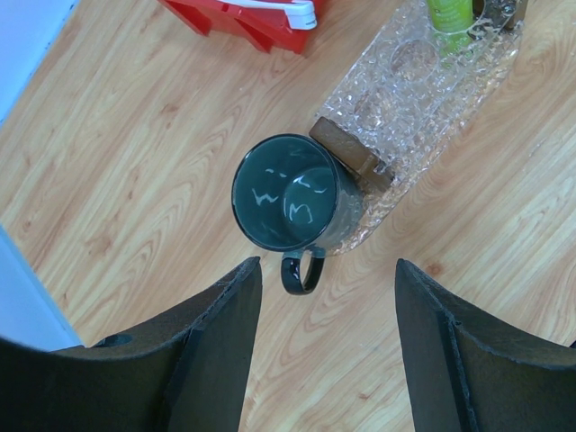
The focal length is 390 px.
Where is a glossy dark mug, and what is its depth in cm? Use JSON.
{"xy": [296, 193], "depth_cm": 37.7}
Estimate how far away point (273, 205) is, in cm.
35.5
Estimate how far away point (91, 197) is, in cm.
48.9
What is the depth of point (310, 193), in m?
0.377
